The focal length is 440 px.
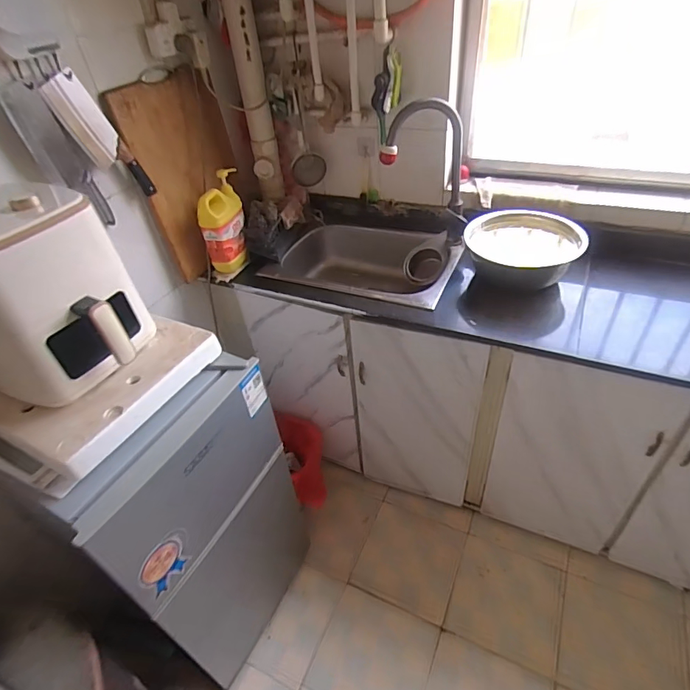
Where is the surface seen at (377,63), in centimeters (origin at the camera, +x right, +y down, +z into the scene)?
(7.9, -69.6, 108.4)

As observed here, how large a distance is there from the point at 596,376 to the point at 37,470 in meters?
1.06

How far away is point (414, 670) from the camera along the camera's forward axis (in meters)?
1.15

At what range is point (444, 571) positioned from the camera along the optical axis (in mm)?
1333

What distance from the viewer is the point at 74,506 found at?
0.67m

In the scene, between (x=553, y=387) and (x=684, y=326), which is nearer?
(x=553, y=387)

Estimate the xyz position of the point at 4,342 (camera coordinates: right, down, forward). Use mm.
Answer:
(-512, -4, 660)

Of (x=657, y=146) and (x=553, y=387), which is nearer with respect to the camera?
(x=553, y=387)

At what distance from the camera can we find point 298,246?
1413mm

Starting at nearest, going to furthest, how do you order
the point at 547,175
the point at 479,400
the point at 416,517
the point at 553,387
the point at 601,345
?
1. the point at 553,387
2. the point at 479,400
3. the point at 547,175
4. the point at 416,517
5. the point at 601,345

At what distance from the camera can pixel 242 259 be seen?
1.26m

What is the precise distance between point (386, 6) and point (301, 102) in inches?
12.94

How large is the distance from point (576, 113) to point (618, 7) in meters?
0.26

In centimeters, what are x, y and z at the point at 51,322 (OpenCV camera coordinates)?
(-45.2, -3.5, 67.7)

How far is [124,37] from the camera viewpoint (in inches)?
40.99

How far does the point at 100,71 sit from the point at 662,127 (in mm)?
1495

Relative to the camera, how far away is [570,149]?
4.597 feet

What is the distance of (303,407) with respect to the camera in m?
1.40

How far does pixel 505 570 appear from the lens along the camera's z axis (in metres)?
1.32

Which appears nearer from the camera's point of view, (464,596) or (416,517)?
(464,596)

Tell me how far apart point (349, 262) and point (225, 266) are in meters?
0.43

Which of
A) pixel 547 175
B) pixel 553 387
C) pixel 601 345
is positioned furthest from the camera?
pixel 601 345

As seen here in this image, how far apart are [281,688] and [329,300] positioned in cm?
101.6
